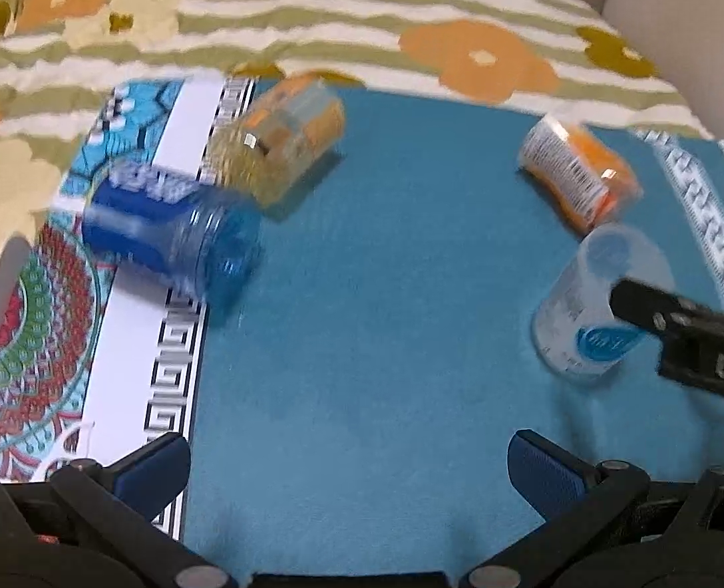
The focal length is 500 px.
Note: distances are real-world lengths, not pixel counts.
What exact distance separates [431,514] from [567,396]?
0.345 feet

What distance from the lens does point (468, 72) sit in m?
0.731

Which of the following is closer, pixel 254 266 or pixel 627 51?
pixel 254 266

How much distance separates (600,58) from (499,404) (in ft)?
2.970

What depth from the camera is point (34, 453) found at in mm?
212

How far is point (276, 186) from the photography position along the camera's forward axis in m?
0.292

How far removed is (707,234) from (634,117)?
0.454 m

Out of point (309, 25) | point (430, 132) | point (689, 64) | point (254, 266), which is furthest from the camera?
point (689, 64)

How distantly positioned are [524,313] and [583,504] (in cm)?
23.0

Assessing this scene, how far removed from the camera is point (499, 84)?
28.44 inches

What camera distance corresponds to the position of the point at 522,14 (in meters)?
0.903

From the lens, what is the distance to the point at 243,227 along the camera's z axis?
259 millimetres

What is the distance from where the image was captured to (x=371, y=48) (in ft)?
2.434

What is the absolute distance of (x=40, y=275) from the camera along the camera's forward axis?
265mm

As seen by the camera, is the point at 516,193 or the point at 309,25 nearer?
the point at 516,193

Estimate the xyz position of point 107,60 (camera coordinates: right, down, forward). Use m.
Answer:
(-0.418, -0.397, 0.684)

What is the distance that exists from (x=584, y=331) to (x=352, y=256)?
0.473 feet

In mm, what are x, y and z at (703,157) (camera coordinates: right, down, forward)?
(373, -155, 436)

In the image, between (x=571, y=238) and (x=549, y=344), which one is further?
(x=571, y=238)

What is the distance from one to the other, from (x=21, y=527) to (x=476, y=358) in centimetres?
24.8

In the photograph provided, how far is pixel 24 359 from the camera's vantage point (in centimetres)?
23.6

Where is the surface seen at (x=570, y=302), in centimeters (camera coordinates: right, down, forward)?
(10.7, 0.4, 23.9)

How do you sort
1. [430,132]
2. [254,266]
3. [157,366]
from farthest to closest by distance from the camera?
[430,132], [254,266], [157,366]
